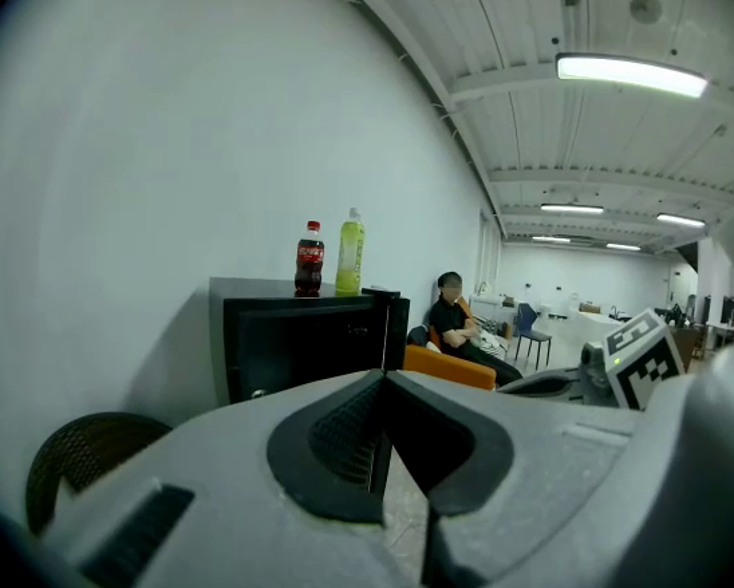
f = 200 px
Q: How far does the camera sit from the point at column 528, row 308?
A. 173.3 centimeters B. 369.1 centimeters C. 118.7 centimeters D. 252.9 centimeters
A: D. 252.9 centimeters
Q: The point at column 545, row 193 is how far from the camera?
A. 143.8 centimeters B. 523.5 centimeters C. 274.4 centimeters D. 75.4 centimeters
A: C. 274.4 centimeters
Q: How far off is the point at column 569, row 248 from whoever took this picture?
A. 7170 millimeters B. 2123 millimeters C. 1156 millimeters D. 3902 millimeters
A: D. 3902 millimeters
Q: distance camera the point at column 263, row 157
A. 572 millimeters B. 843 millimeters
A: A. 572 millimeters
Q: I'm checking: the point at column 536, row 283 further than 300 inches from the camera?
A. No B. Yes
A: A. No
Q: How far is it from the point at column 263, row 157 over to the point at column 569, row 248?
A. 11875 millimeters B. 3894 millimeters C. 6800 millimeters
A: C. 6800 millimeters
